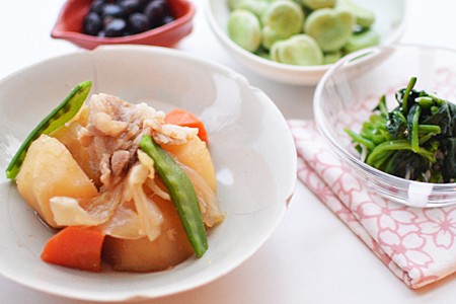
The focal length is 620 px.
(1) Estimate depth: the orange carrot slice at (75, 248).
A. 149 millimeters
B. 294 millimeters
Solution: B
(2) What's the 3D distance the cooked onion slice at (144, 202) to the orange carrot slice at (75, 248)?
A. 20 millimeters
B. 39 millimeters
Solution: B
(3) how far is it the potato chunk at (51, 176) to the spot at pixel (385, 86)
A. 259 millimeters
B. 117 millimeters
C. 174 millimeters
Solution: A
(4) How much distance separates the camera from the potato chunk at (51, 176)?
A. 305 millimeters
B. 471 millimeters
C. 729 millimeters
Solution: A
